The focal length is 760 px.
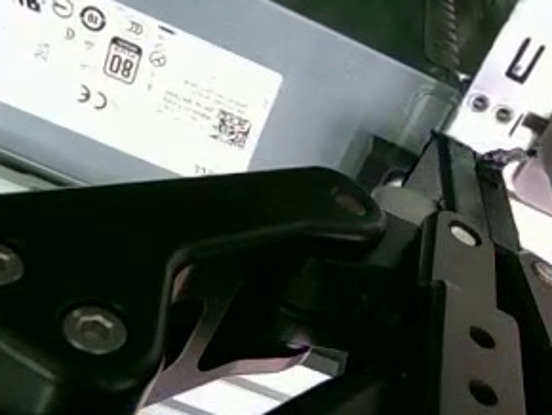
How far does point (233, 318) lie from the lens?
108 mm

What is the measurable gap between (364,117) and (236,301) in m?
0.116

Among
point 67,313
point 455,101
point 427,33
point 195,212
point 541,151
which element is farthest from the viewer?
point 541,151

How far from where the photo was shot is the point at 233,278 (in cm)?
10.1

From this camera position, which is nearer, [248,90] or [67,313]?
[67,313]

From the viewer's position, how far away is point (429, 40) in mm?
228

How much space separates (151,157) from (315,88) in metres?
0.054

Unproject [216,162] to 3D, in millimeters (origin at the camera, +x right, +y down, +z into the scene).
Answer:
(-17, -13, 228)

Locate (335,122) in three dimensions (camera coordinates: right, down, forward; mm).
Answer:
(17, -24, 215)

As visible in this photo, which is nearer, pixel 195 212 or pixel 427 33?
pixel 195 212

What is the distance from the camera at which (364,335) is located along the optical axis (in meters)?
0.110

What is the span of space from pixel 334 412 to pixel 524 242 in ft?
1.138

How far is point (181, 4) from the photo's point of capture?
206 mm

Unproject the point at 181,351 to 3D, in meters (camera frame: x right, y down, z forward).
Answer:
(-0.012, 0.018, 0.098)

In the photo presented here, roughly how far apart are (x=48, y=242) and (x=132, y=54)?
5.49 inches

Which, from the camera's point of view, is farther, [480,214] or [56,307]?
[480,214]

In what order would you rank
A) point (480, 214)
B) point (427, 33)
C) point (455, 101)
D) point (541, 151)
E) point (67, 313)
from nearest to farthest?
1. point (67, 313)
2. point (480, 214)
3. point (455, 101)
4. point (427, 33)
5. point (541, 151)

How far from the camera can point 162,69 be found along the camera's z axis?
0.217 meters

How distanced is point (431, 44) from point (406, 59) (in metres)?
0.024

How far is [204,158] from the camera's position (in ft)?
0.749

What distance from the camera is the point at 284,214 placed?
4.16 inches

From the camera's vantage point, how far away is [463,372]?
3.23 inches

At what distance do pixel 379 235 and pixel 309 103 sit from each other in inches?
4.10
